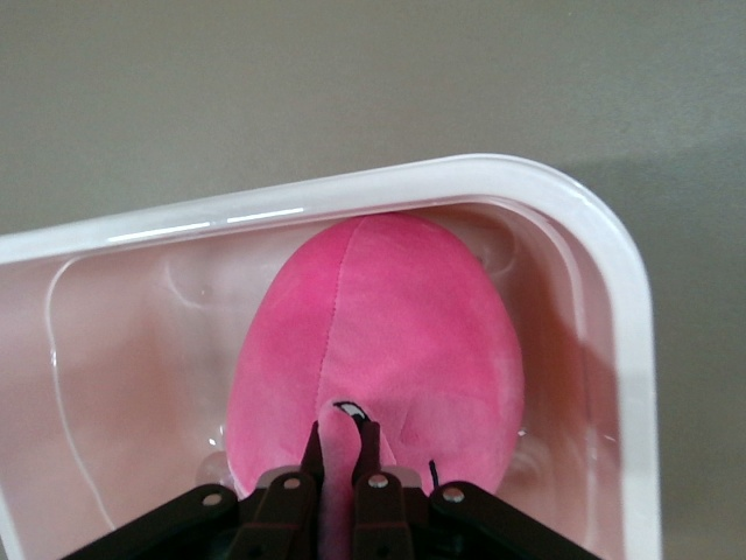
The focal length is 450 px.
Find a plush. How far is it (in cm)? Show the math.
Pixel: (381, 323)
Opposite edges: (227, 443), (508, 314)
Apparent span = √((508 − 227)² + (443 − 314)²) = 309 px
Real span ≈ 13.7 cm
Distance from the camera = focal length × real span ÷ apparent span = 450 × 13.7 ÷ 309 = 20.0 cm
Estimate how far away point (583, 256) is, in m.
0.151
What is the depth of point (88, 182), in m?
0.356
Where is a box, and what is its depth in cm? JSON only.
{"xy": [128, 309], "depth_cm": 32.6}
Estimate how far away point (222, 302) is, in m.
0.347
